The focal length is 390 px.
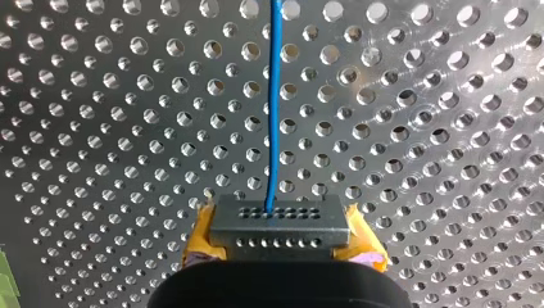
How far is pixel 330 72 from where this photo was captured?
0.642ft

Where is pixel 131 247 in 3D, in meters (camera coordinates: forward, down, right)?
(0.281, 0.060, -0.103)

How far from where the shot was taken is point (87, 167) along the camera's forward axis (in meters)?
0.250

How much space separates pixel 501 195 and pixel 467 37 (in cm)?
9.2

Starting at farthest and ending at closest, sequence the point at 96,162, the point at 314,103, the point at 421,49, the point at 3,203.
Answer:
the point at 3,203, the point at 96,162, the point at 314,103, the point at 421,49

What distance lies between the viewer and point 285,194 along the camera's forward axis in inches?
9.35

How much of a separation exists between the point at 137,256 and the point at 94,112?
0.113 m

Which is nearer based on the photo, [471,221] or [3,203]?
[471,221]

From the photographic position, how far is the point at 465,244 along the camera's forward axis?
0.239 metres

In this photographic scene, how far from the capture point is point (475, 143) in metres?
0.205

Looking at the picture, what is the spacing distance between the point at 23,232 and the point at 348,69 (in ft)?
0.867

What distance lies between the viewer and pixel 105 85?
218 mm

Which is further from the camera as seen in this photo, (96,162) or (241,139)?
(96,162)

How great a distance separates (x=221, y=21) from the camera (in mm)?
191

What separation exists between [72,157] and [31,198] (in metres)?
0.055

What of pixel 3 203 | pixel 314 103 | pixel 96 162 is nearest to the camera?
pixel 314 103

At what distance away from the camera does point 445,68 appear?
0.186 metres

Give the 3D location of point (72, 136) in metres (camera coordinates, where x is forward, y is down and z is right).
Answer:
(0.240, -0.017, -0.124)

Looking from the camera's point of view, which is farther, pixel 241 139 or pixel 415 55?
pixel 241 139

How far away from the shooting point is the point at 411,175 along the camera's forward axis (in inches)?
8.58

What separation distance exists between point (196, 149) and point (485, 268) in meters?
0.194

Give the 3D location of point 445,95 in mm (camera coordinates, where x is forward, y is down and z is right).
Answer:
(195, -35, 87)

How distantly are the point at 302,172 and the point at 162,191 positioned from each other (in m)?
0.092
